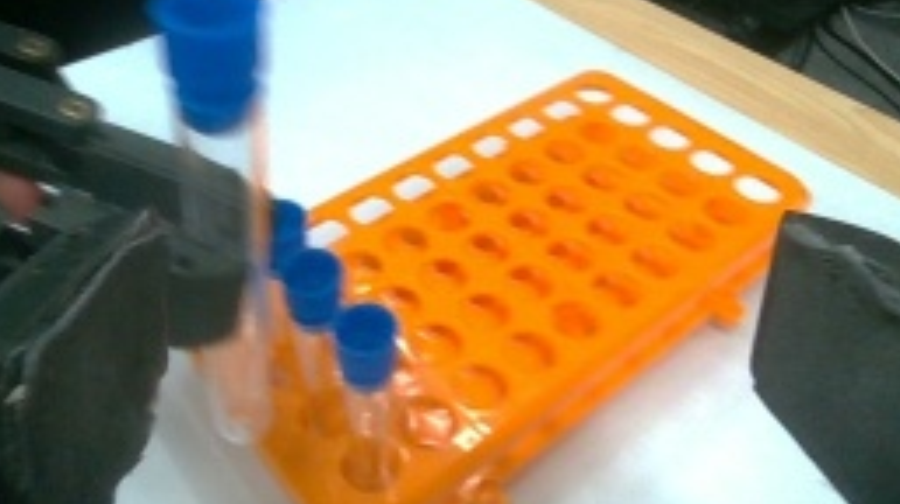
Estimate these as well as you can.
Scanning this photo from bottom to top, which of the blue-capped test tube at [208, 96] or the blue cap at [365, 323] do you reach last? the blue-capped test tube
A robot ignoring depth compares the image sizes of the blue cap at [365, 323] and the blue-capped test tube. Would it overestimate or underestimate the true size of the blue cap at [365, 323] relative to the blue-capped test tube? underestimate
Would the blue-capped test tube have to shift right in the image to move horizontally toward the blue cap at [365, 323]? yes
If a grayscale depth render shows close things white and distant things black, which would be whiter, the blue-capped test tube or the blue cap at [365, 323]? the blue-capped test tube
Which way would a fan aimed from the blue cap at [365, 323] at the blue-capped test tube push the air, right or left as seen by the camera? left
